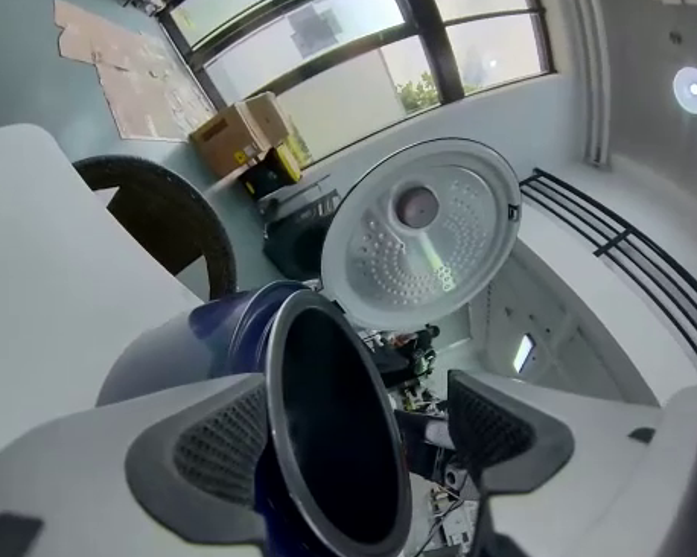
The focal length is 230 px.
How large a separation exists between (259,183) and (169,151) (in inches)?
44.20

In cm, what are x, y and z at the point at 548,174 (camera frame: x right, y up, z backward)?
(353.0, 181.3, -304.9)

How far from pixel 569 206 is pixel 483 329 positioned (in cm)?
473.3

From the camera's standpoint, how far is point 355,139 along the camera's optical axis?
2977mm

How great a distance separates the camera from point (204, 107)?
2.17 m

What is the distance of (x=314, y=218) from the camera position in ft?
7.60

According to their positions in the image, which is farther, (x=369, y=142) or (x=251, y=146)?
(x=369, y=142)

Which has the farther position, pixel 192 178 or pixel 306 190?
pixel 306 190

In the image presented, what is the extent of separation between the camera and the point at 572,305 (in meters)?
1.78

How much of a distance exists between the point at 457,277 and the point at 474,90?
4.08 m

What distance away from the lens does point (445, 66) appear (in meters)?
2.38

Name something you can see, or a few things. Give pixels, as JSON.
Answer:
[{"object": "inner pot", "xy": [332, 440]}]

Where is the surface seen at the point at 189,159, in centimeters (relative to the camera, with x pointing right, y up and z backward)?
(-139.8, 101.9, -166.0)

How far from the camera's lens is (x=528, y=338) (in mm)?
3114

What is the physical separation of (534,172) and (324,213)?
405.7 centimetres

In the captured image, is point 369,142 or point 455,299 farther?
point 369,142

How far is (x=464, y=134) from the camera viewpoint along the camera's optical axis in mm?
2849

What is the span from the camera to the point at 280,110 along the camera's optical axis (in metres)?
2.27
